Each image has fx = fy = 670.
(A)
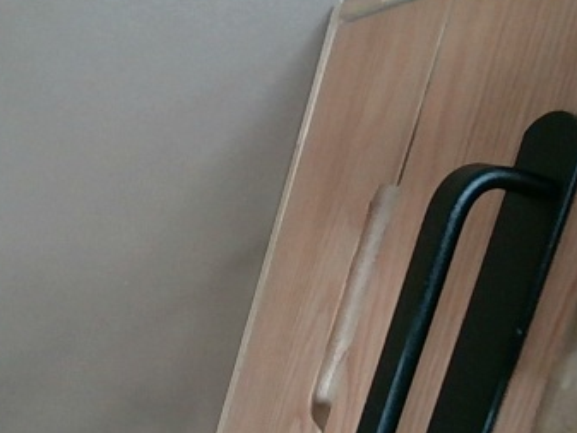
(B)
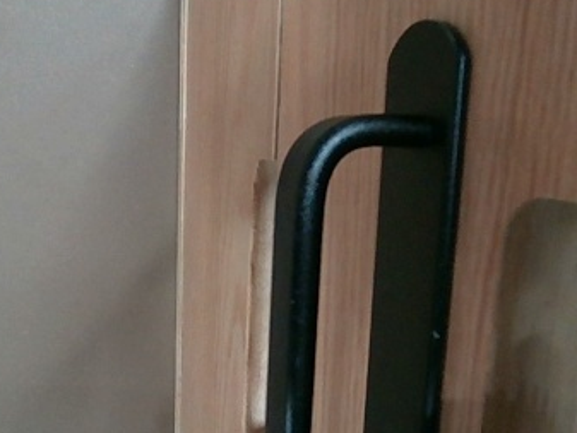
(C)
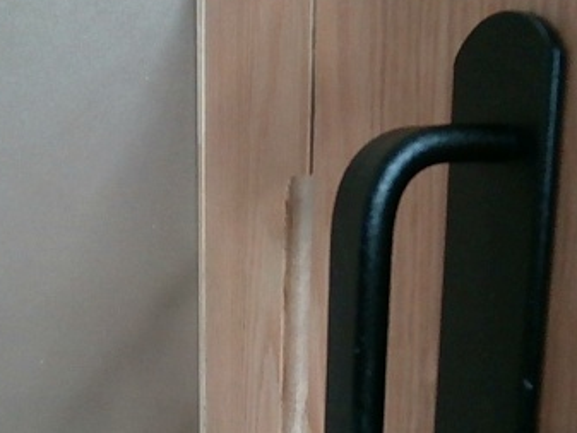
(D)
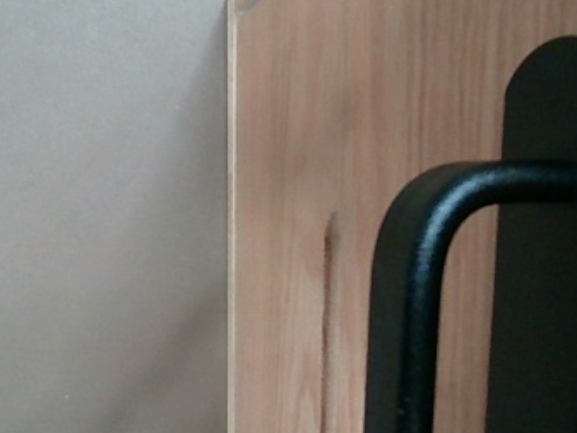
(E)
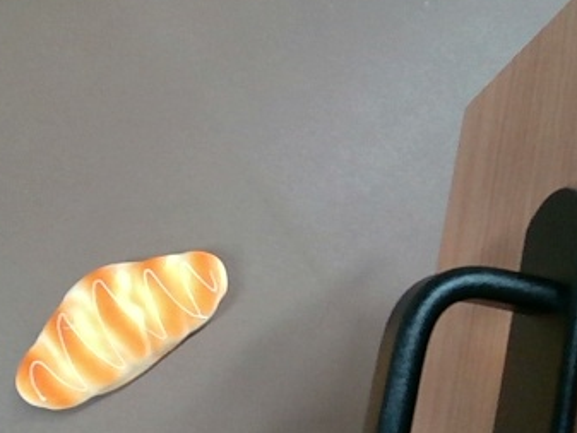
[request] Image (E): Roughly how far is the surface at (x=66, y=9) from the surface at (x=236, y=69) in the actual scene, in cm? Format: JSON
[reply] {"estimate_cm": 11.8}
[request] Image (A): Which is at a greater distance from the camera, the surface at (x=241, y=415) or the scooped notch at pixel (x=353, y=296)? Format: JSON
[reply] {"estimate": "surface at (x=241, y=415)"}
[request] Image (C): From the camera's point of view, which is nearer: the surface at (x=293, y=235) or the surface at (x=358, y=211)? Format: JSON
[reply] {"estimate": "surface at (x=358, y=211)"}
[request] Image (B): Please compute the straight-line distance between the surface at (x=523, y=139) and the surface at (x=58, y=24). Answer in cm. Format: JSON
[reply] {"estimate_cm": 29.7}
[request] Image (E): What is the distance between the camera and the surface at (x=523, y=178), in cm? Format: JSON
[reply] {"estimate_cm": 20.2}
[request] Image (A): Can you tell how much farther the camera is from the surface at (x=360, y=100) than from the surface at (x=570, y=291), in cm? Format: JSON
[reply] {"estimate_cm": 17.5}
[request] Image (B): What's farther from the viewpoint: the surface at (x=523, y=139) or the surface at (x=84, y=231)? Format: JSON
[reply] {"estimate": "surface at (x=84, y=231)"}
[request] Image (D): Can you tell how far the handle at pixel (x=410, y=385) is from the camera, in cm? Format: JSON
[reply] {"estimate_cm": 10.5}
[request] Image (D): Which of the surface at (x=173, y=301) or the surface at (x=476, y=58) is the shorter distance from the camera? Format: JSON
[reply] {"estimate": "surface at (x=476, y=58)"}
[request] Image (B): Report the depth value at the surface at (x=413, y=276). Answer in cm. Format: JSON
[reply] {"estimate_cm": 15.2}
